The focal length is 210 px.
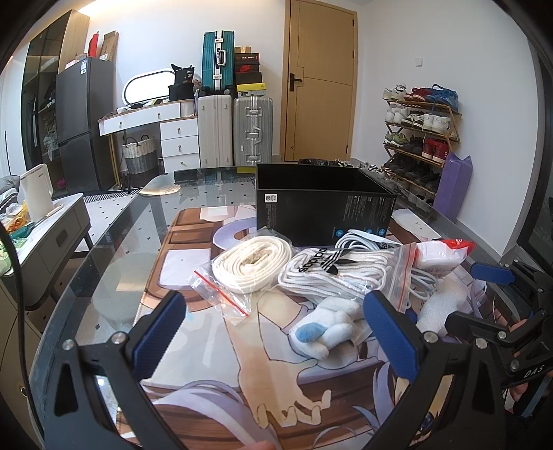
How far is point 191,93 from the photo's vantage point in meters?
1.487

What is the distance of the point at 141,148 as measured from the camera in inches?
60.51

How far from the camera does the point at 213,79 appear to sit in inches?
56.00

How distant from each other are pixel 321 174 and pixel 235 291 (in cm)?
23.2

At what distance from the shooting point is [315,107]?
7.010ft

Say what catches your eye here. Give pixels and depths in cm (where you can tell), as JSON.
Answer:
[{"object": "purple bag", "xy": [453, 187], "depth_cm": 100.7}, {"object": "glass table", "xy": [114, 249]}, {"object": "shoe rack", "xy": [420, 138], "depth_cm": 130.2}, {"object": "open black box", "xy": [325, 204], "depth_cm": 23.1}, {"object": "white kettle", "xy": [36, 190]}, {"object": "red-and-white packet", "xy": [446, 256], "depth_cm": 14.2}]

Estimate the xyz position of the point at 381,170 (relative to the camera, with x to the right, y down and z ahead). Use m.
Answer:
(1.047, -0.592, 1.865)

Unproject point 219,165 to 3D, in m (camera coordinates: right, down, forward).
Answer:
(-0.507, -0.583, 1.813)

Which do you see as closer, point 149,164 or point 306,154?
point 149,164

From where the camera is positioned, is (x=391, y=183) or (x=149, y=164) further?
(x=149, y=164)

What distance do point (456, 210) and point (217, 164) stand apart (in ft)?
6.615

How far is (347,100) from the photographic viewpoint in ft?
7.034

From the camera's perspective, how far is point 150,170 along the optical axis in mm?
1709

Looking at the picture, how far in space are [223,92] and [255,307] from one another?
6.210ft

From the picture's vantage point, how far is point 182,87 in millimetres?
1401

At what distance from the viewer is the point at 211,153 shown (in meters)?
1.735

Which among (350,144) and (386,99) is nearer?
(386,99)

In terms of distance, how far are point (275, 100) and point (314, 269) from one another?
7.699 ft
